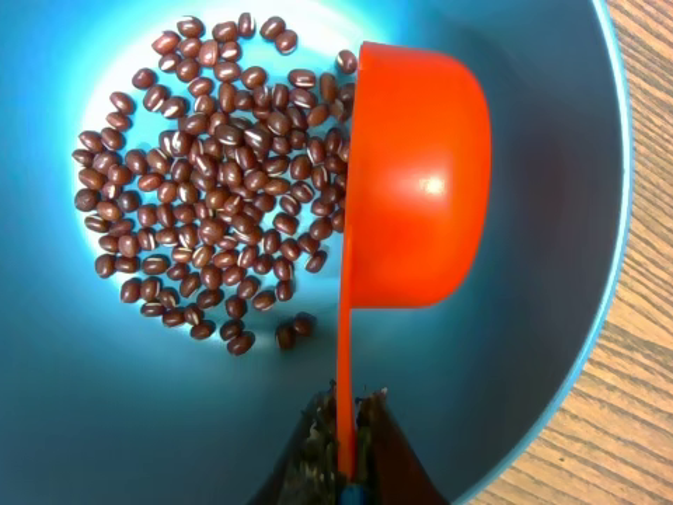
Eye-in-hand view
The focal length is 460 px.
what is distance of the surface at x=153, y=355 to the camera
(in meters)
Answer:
0.151 m
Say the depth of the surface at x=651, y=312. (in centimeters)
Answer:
19.5 cm
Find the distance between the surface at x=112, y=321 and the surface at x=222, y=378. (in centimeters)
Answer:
3.9 cm
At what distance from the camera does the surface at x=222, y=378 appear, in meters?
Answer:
0.152 m
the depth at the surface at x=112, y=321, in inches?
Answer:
5.9 in
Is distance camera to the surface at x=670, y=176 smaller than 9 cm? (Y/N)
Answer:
N
